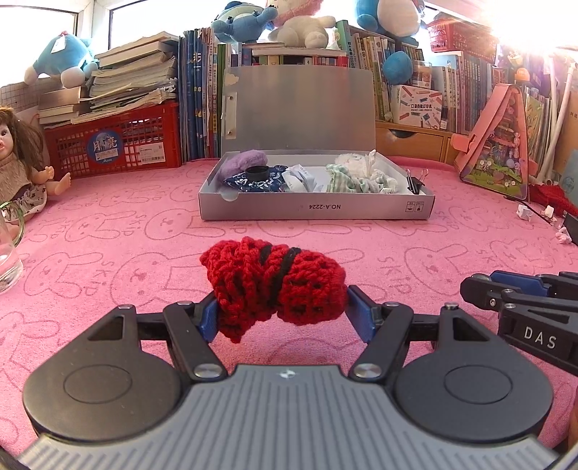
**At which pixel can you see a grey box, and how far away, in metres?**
x=314, y=209, 0.316 m

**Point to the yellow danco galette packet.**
I can't see the yellow danco galette packet here.

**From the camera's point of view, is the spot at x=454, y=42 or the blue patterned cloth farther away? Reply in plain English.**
The spot at x=454, y=42 is farther.

